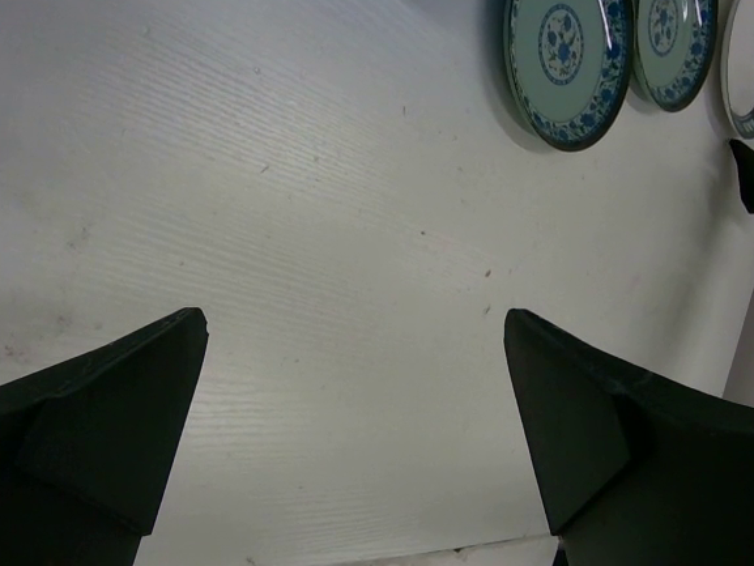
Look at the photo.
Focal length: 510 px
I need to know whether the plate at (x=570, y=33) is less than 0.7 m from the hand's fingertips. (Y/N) Y.
